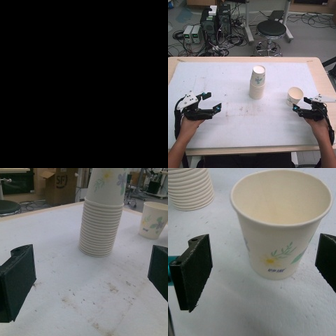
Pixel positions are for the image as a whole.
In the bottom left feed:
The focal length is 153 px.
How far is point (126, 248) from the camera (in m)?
0.344
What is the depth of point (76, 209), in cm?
54.4
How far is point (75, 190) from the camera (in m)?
2.592
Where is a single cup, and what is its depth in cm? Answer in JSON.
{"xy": [155, 220], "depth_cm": 36.5}
